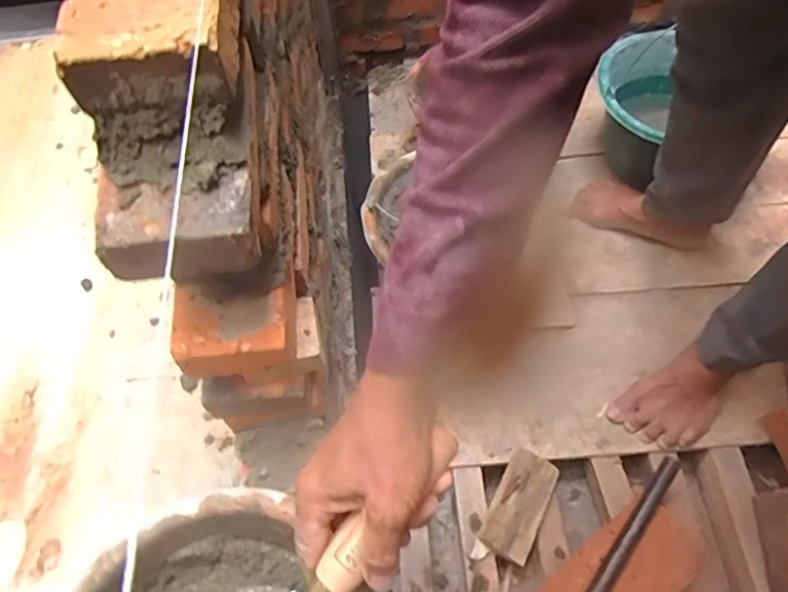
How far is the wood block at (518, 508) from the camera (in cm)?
77.4
